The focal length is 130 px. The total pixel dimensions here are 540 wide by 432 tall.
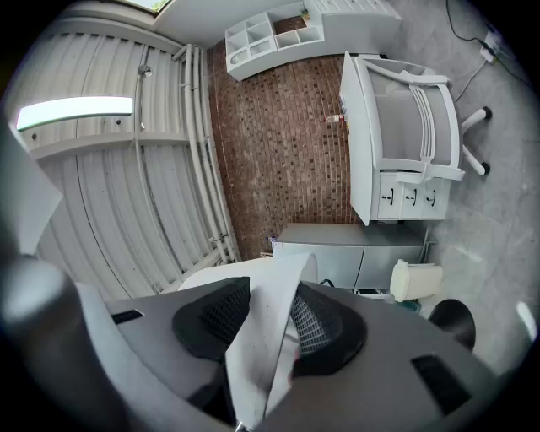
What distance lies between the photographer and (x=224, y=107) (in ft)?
4.771

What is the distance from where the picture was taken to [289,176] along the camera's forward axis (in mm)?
1513

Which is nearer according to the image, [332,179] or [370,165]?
[370,165]

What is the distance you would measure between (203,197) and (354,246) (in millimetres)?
1768

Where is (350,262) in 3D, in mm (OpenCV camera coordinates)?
(701, 415, 976)

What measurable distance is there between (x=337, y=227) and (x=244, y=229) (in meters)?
1.392

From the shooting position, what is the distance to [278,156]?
1471 mm

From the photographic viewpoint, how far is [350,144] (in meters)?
0.983

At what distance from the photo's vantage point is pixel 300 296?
3.41 inches

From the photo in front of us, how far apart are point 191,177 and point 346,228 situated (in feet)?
7.311

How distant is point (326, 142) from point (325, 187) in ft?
1.698

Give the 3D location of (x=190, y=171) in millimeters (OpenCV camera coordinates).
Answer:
(-1237, -676, 1713)

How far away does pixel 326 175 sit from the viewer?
1.356m

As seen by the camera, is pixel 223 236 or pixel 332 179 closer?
pixel 332 179

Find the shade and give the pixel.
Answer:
(258, 337)

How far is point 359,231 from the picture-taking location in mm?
1150

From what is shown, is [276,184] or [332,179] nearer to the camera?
[332,179]

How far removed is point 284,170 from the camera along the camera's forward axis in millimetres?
1505
